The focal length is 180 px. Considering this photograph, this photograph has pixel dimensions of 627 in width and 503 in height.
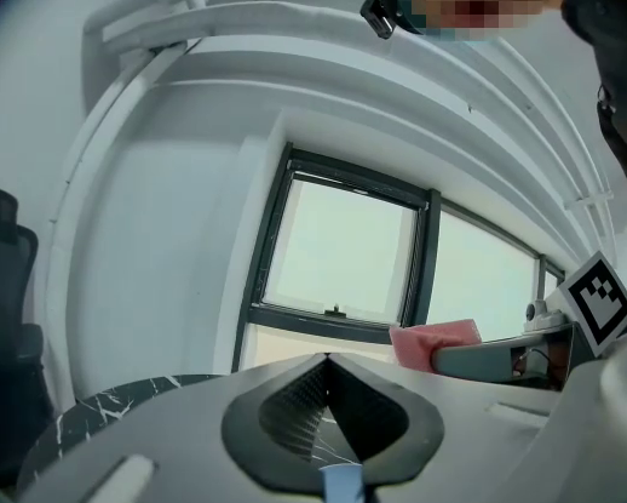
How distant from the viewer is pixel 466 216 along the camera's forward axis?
40.51 inches

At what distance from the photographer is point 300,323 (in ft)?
2.818

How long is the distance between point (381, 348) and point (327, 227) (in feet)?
2.476

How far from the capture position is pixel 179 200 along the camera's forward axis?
1.953ft

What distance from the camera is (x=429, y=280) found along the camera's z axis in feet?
2.962

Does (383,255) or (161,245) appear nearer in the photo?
(161,245)

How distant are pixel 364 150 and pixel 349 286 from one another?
723mm

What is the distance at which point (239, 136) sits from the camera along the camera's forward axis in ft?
2.122

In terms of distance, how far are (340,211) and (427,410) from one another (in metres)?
1.012

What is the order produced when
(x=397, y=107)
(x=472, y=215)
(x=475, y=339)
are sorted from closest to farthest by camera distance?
(x=475, y=339) → (x=397, y=107) → (x=472, y=215)

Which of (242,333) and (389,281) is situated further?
(389,281)

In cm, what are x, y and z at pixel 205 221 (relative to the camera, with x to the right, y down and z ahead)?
(-37.7, -10.9, 59.2)

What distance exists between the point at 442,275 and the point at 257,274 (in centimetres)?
109.4

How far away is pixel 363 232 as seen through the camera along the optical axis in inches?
39.64

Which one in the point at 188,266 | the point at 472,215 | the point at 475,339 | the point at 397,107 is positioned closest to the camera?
the point at 475,339

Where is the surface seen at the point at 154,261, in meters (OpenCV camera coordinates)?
(-0.583, 0.026, 0.558)

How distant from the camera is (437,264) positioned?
100.1cm

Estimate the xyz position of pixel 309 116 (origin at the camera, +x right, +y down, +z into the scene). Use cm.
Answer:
(-2.5, -59.6, 71.9)

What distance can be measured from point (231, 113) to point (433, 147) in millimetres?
939

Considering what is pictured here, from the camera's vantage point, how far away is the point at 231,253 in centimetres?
58.2

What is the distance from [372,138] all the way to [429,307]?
925mm

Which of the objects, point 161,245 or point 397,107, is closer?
point 161,245

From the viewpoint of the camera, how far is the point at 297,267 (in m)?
0.962
